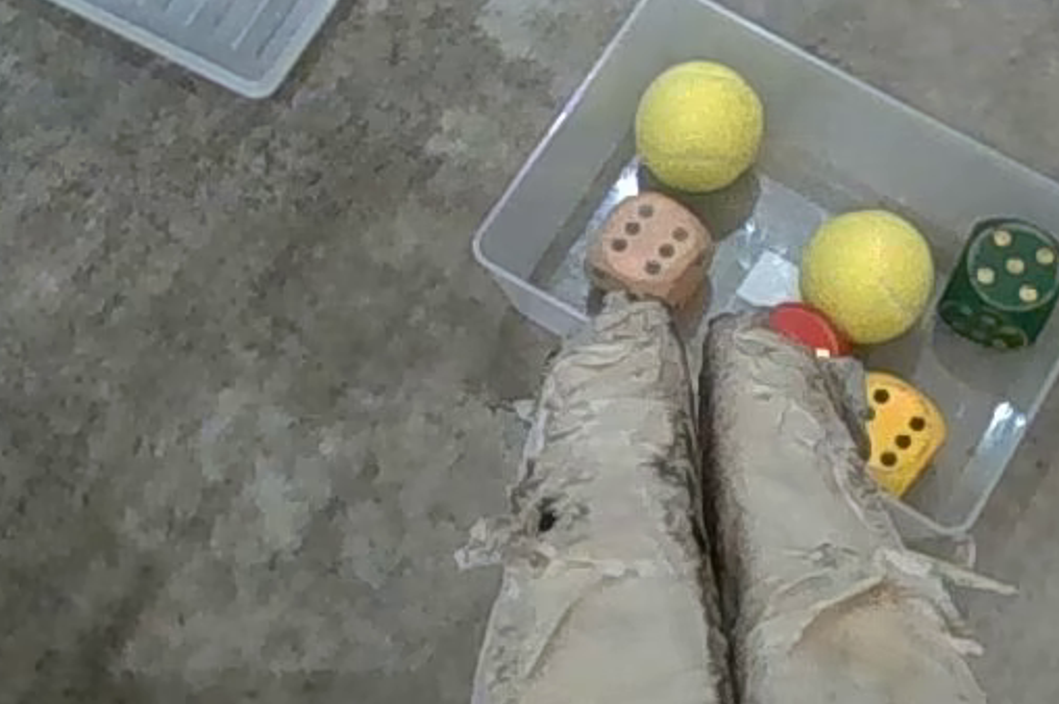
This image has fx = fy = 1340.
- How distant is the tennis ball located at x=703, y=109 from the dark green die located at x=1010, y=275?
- Somewhere around 16.7 centimeters.
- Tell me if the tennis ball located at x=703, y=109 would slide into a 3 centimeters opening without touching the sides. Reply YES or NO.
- NO
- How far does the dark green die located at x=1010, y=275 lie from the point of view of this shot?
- I'd estimate 63.1 centimeters.
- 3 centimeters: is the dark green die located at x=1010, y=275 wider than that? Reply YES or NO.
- YES
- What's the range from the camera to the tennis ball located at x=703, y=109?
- About 65.1 centimeters.
